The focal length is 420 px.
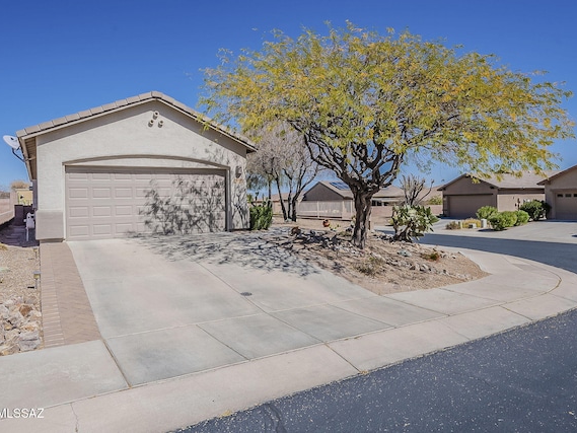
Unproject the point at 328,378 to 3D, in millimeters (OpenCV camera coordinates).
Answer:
(478, 1970, 5144)

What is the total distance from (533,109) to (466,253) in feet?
23.3

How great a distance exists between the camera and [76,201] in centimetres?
1375

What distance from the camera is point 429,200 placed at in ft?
176

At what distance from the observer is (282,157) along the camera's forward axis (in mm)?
25763

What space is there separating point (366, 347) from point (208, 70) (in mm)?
10301

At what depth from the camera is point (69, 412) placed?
4.22 m

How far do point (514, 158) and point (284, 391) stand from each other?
8.99 metres

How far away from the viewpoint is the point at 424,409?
4.41m

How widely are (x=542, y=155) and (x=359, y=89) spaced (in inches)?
191

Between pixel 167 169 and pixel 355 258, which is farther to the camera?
pixel 167 169

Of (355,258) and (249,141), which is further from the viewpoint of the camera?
(249,141)

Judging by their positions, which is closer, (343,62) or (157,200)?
(343,62)

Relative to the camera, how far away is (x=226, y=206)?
1667cm

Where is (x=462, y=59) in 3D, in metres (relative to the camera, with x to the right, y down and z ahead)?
(4.60, -4.15, 11.26)

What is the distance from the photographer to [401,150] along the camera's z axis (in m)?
10.0

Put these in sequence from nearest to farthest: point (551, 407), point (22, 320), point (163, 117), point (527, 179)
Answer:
point (551, 407) < point (22, 320) < point (163, 117) < point (527, 179)

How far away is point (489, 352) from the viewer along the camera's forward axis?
20.0ft

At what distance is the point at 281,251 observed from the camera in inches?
509

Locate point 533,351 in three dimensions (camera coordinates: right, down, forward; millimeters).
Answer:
(3499, 1925, 6105)

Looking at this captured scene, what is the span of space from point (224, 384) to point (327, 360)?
146 centimetres

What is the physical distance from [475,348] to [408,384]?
183cm

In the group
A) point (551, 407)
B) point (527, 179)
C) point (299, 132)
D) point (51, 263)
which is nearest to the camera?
point (551, 407)
